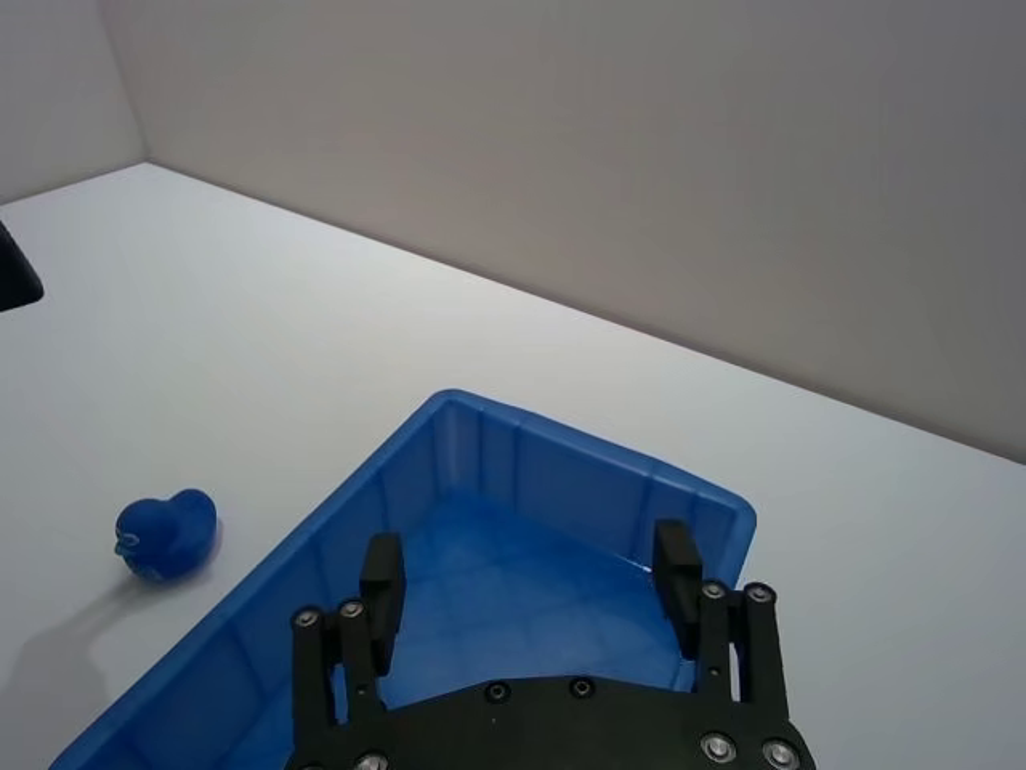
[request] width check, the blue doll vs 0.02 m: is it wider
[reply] Yes.
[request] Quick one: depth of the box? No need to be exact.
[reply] Approximately 0.35 m.
